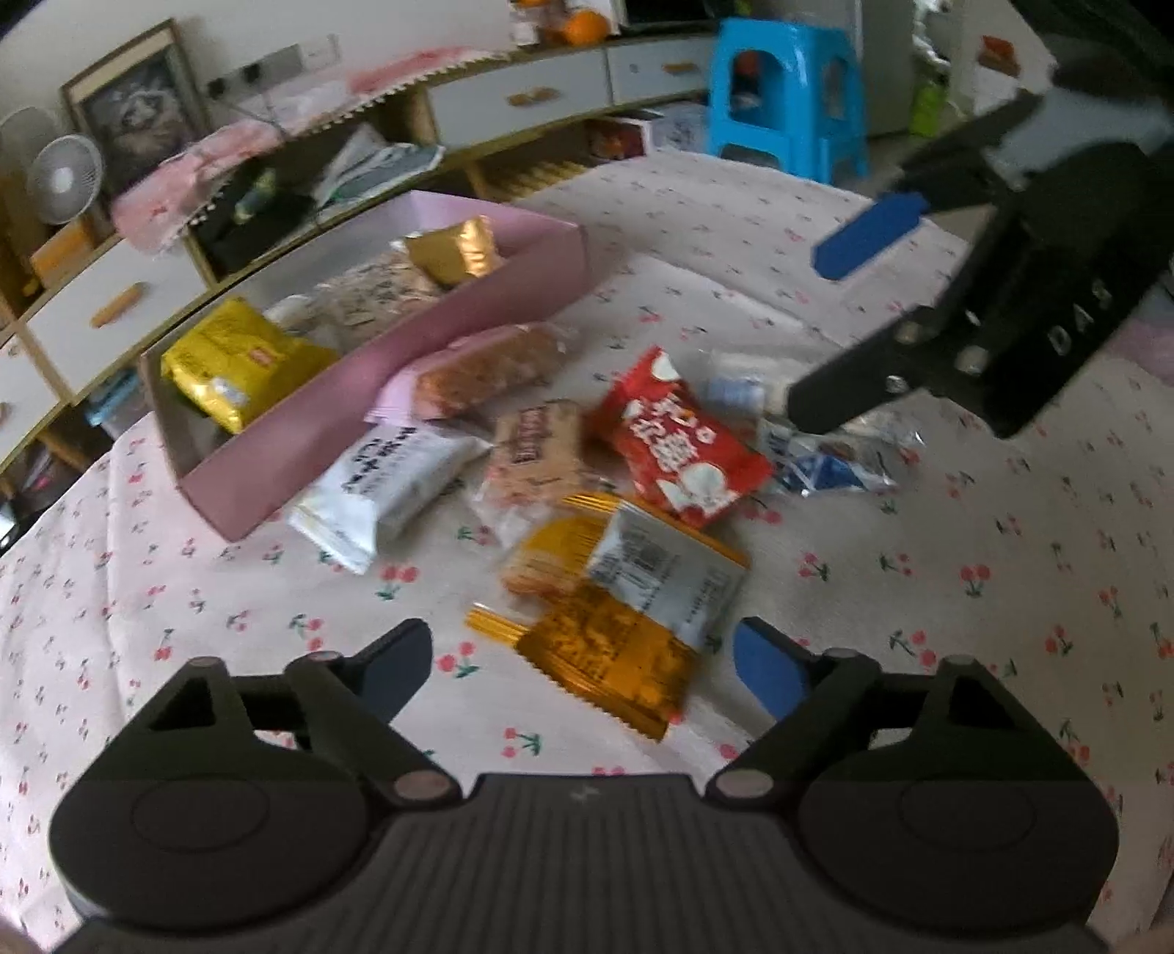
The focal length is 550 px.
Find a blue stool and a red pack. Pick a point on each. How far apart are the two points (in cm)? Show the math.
Blue stool: at (792, 127), depth: about 99.7 cm
Red pack: at (690, 468), depth: about 18.9 cm
Gap across the image: about 97.7 cm
Depth gap = 99.7 - 18.9 = 80.8 cm
Straight-line distance = sqrt(gap across the image^2 + depth gap^2) = sqrt(97.7^2 + 80.8^2) = 126.8 cm
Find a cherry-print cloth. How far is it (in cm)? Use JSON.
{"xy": [1025, 555], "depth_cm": 16.2}
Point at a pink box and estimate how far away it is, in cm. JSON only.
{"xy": [242, 478], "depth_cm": 20.6}
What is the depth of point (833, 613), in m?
0.17
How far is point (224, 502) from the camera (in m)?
0.20
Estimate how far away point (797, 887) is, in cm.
4.1
